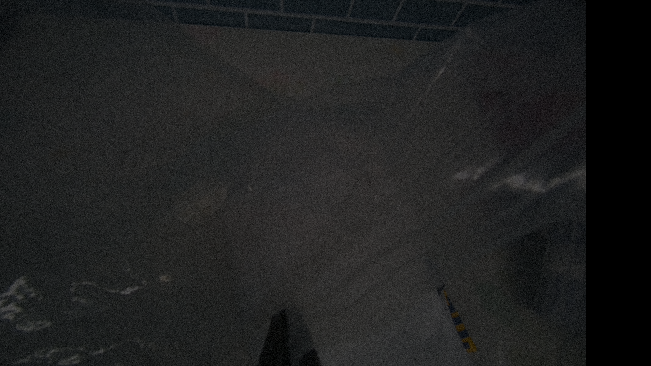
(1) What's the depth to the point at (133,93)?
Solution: 0.260m
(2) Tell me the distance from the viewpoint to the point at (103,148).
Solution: 0.224m
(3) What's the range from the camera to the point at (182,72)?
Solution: 0.285m
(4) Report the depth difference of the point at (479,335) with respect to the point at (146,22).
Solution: -0.138m
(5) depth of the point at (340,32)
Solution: 0.390m
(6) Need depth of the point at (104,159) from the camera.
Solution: 0.219m
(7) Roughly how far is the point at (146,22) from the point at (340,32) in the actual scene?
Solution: 0.332m
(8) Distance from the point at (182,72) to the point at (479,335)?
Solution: 0.435m
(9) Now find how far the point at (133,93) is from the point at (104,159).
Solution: 0.094m
